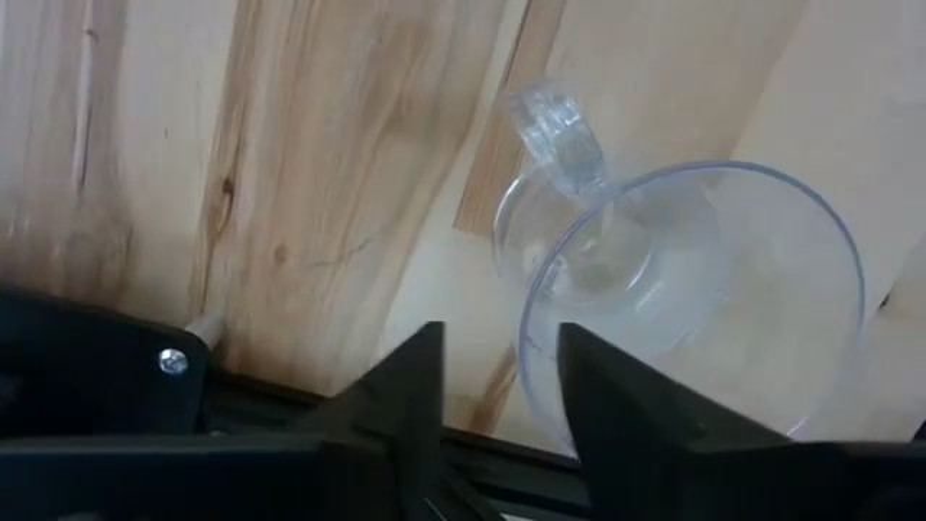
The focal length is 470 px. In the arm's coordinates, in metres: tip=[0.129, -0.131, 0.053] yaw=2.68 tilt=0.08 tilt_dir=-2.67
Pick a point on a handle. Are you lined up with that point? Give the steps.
Handle: at (557, 123)
Where the gripper would land: (484, 262)
Gap right in the image ≈ 0.025 m
Gap up in the image ≈ 0.050 m
Image right, in the arm's axes = (cos(yaw), sin(yaw)) = (cos(2.68), sin(2.68)) = (-0.895, 0.445)
Image up, in the arm's axes = (-sin(yaw), cos(yaw)) = (-0.445, -0.895)
Move = gap right × image right + gap up × image up = 0.025 × (-0.895, 0.445) + 0.050 × (-0.445, -0.895) = (-0.045, -0.034) m
Goal = tip + move = (0.129, -0.131) + (-0.045, -0.034) = (0.084, -0.165) m
Distance to move = √((-0.045)² + (-0.034)²) = 0.056 m
Lined up (within 0.02 m)? 0.056 ≥ 0.02, so no
